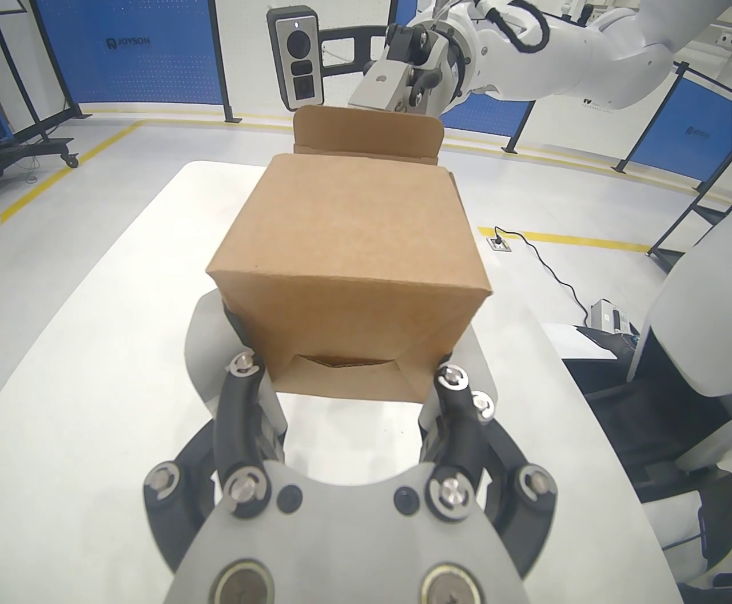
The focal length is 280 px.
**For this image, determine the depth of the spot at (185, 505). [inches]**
2.6in.

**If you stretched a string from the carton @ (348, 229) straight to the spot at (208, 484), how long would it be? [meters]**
0.090m.

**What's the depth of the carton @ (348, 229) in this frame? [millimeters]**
89mm.

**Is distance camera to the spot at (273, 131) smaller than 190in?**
Yes.

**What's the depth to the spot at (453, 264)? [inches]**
3.1in.

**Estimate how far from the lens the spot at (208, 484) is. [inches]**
3.1in.

